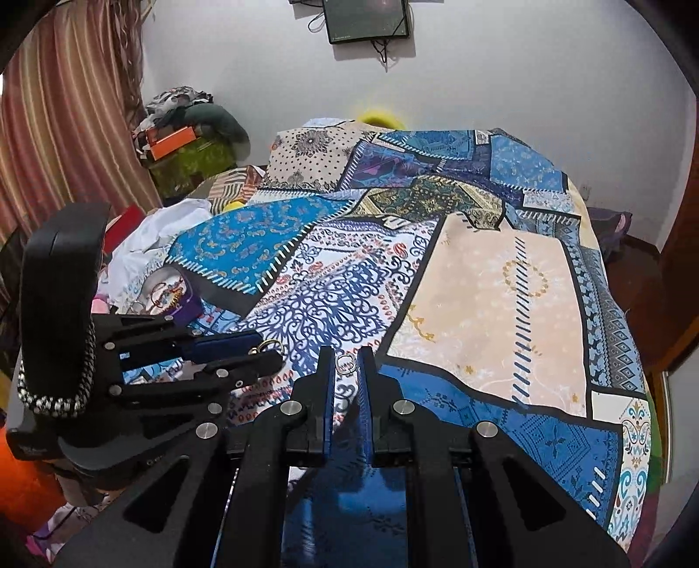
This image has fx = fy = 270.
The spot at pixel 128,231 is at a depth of 95.3cm.
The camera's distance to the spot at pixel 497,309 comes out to 20.6cm.
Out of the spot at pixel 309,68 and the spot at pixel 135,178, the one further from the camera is the spot at pixel 135,178.
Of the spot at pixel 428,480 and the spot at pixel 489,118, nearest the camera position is the spot at pixel 428,480.
